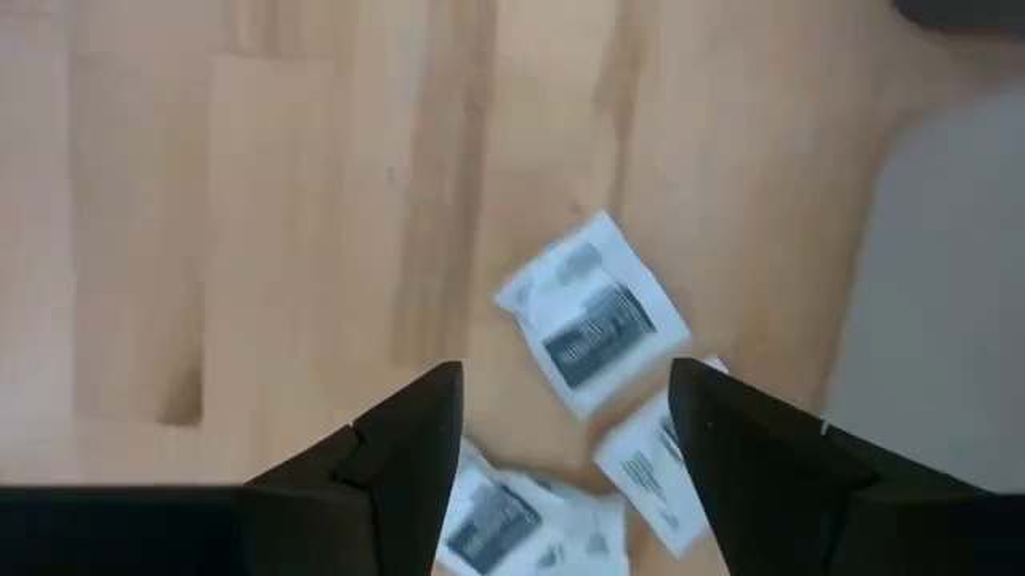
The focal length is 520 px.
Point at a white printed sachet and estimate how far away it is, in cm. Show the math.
Pixel: (585, 298)
Opposite edges: (544, 251), (635, 375)
Size in the image = √((635 − 544)² + (375 − 251)²) = 154 px
True size ≈ 5.3 cm
Distance = focal length × true size / size in the image = 520 × 5.3 / 154 = 17.9 cm
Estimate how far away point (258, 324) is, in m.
0.178
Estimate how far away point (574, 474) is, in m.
0.184
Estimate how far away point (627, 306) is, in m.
0.174
